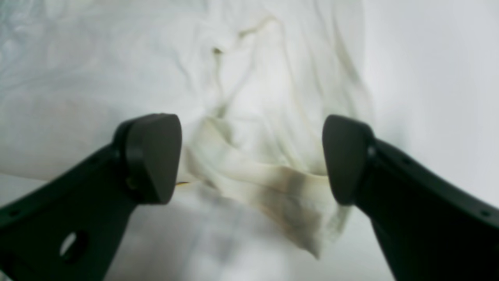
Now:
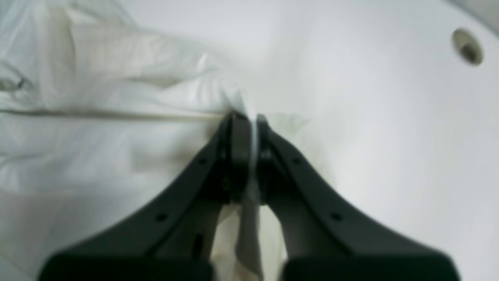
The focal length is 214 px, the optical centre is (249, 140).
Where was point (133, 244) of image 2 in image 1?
on the gripper
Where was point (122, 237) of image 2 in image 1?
on the gripper
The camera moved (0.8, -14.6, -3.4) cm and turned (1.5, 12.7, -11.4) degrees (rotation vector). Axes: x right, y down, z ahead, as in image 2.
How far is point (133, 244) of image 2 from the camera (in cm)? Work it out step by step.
Match in image 1: it moves with the camera, so can't triangulate
Depth by eye ≈ 4.9 cm
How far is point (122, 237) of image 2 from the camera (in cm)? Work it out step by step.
Match in image 1: it moves with the camera, so can't triangulate
Depth by eye ≈ 5.0 cm
